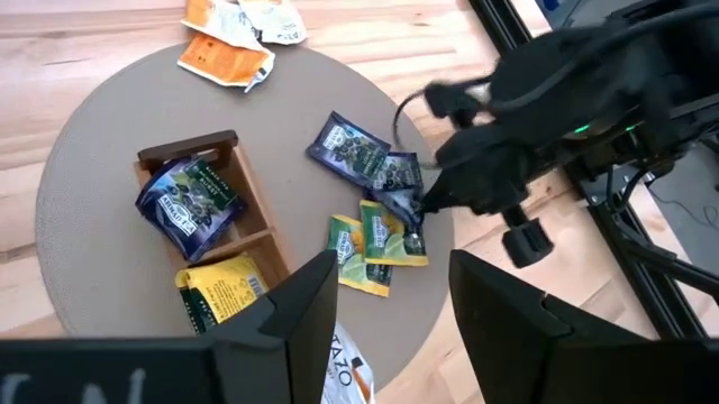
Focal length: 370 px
Question: From the camera's view, which way would the dark blue sachet @ (192,202) have to be slid to move it toward the gripper, left or right?
A: left
B: right
Answer: B

Question: Seen from the wrist camera, if the gripper carried a box over to the dark blue sachet @ (192,202), which way would the gripper move, left or right?
A: right
B: left
Answer: B

